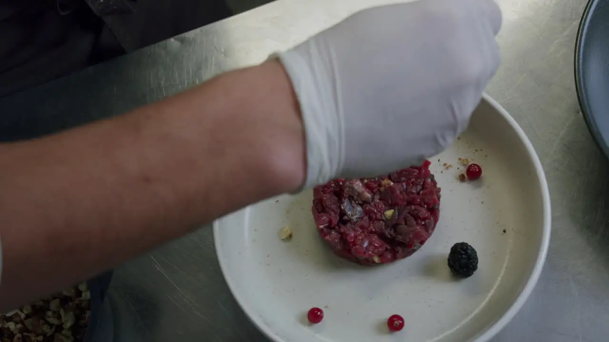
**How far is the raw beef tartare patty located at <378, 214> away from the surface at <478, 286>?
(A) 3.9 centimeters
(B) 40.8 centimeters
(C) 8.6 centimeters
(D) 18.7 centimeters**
(C) 8.6 centimeters

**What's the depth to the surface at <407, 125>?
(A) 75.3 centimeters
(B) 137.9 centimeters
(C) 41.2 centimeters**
(C) 41.2 centimeters

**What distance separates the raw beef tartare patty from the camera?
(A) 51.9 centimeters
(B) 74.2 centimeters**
(A) 51.9 centimeters

